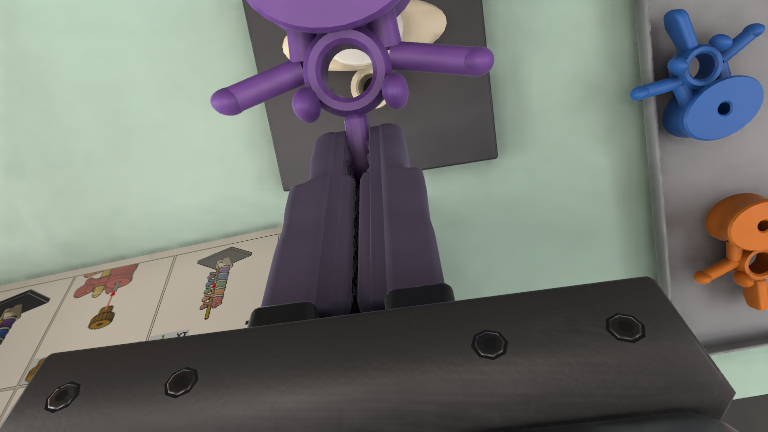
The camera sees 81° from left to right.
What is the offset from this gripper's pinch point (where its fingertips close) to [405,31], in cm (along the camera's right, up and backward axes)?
(1.8, 8.3, -9.3)

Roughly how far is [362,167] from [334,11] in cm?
4.5

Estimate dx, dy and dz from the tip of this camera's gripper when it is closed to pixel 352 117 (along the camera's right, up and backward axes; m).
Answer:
(-0.003, 0.013, 0.014)

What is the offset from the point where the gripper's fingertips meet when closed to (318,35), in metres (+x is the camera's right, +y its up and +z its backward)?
(-0.013, 0.036, 0.018)

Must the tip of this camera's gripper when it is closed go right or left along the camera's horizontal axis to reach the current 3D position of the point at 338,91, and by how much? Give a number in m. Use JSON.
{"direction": "left", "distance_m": 0.024}

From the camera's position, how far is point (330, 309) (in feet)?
0.278

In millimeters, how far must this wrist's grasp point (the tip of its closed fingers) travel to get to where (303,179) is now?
169

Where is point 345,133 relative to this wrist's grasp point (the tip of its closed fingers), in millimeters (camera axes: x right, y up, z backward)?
(-6, 9, 10)

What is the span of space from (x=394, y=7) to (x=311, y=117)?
0.145ft

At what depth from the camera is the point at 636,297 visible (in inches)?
2.49

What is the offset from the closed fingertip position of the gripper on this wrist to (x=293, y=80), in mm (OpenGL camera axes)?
(-21, 24, 14)

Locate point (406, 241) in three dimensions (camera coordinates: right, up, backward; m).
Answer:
(0.005, -0.005, -0.095)

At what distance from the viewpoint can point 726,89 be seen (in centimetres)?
27.7

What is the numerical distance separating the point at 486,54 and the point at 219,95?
0.265 ft

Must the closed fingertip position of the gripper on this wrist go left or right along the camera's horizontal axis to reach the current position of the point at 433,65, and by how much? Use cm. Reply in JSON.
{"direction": "right", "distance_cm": 2.1}

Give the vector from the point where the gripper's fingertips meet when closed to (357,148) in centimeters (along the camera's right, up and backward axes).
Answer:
(-0.2, 0.4, 1.2)

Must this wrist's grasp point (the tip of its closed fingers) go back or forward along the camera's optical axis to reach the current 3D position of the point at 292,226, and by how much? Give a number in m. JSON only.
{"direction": "back", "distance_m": 0.046}

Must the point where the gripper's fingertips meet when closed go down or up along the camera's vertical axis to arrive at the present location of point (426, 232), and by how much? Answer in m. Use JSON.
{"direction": "down", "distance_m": 0.021}

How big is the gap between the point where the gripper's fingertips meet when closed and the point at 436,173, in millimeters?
179

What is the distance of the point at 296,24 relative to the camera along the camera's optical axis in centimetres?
12.7
